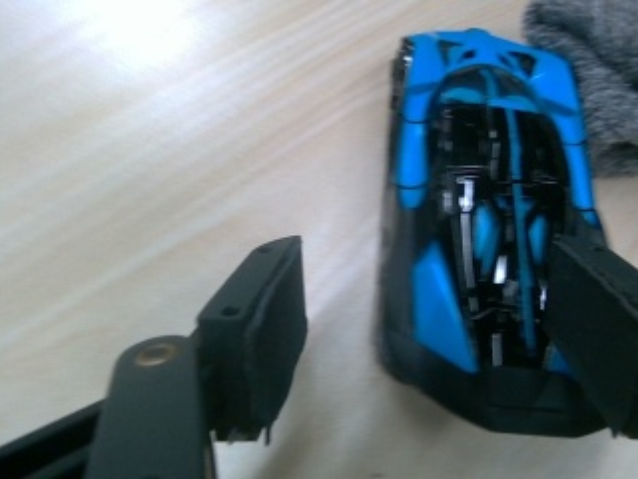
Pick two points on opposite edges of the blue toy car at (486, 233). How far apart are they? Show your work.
Actual size ≈ 6.0 cm
Endpoints: (383, 233), (601, 233)
Size in pixels = 601 - 383 = 218 px
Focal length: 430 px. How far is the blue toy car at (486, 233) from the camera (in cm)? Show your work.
Distance = focal length × actual size / size in pixels = 430 × 6.0 / 218 = 11.8 cm
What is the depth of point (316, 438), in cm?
11.5
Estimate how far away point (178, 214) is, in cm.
13.9
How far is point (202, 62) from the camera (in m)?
0.171
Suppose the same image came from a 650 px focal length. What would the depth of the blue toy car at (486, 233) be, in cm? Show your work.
Distance = focal length × actual size / size in pixels = 650 × 6.0 / 218 = 17.9 cm
